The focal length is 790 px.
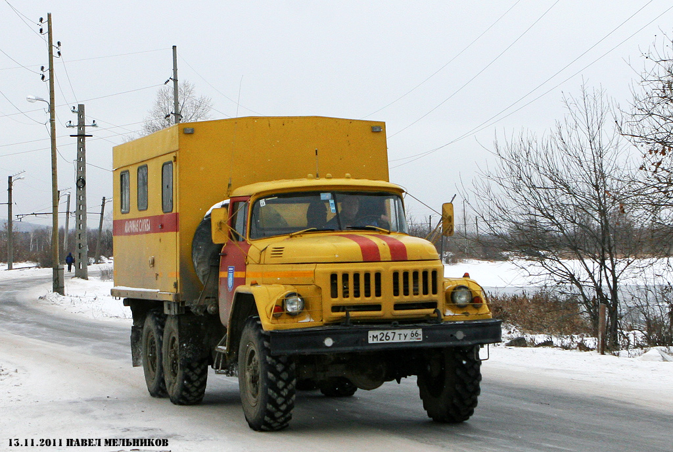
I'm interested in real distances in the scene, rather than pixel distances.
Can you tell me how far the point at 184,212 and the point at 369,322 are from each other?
128 inches

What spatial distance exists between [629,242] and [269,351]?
1327 cm

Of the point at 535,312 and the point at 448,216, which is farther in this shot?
the point at 535,312

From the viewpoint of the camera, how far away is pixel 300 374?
7.82 m

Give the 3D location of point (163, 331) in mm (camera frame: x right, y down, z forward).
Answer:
(-2317, 1412, 10617)

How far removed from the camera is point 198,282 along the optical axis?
9719 mm

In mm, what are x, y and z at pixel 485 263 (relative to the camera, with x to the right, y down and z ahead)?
(11780, 2964, 62562)

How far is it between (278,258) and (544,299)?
1407 cm

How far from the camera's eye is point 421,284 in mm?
7484

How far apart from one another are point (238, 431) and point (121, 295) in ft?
16.1

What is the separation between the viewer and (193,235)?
9.59m

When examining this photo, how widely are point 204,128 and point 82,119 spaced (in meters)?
31.5

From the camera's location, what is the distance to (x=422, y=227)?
17.8 m

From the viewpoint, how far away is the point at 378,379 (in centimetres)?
799

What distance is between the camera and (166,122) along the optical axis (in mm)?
56594

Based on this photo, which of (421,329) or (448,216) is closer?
(421,329)

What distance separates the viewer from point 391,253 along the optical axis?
740 cm

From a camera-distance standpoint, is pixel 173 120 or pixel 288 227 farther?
pixel 173 120

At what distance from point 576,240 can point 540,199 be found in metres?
1.31

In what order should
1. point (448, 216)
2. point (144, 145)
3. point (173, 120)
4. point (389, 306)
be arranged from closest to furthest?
point (389, 306) < point (448, 216) < point (144, 145) < point (173, 120)

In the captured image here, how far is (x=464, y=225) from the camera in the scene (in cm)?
2105

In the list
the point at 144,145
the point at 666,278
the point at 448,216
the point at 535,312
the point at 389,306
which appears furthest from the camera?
the point at 535,312

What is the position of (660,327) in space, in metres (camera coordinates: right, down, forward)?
(7.01, 2.20, 17.08)
